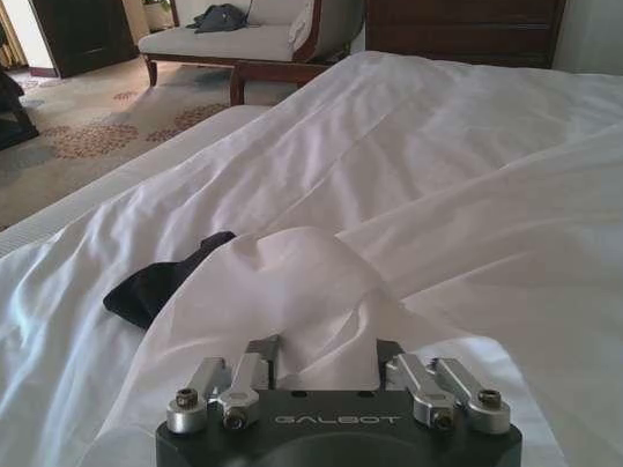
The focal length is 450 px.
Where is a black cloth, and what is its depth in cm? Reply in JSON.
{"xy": [221, 17], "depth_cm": 363.5}
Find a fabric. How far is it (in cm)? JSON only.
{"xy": [254, 42], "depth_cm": 318.9}
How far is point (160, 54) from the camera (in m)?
3.610
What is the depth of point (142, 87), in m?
3.845
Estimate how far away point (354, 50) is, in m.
3.402
